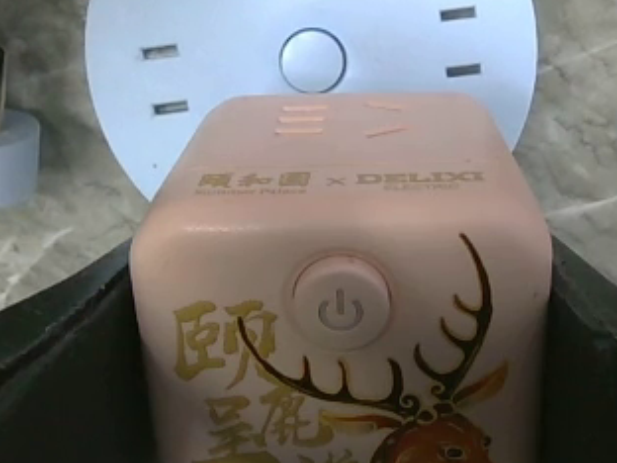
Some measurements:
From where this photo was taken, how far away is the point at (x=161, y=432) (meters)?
approx. 0.115m
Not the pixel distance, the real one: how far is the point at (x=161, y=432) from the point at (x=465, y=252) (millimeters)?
approx. 50mm
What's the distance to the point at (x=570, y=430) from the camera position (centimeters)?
approx. 9.8cm
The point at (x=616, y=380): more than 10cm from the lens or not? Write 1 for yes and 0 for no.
0
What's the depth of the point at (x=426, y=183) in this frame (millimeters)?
approx. 105mm
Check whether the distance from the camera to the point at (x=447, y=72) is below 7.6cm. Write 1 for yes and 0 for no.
0
